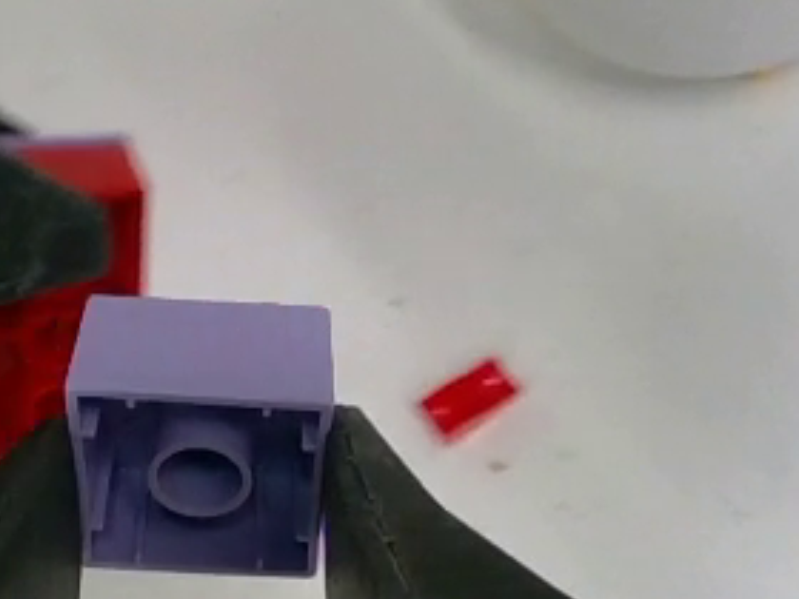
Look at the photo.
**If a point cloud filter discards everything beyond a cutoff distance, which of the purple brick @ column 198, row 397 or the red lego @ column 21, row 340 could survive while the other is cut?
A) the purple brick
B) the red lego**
A

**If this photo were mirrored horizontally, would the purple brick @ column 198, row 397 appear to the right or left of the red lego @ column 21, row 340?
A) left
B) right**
A

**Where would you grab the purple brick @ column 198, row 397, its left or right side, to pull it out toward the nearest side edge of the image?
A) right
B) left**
B

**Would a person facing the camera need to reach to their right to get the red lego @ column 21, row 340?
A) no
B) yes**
B

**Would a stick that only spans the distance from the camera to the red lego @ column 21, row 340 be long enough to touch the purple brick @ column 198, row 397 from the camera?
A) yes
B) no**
A

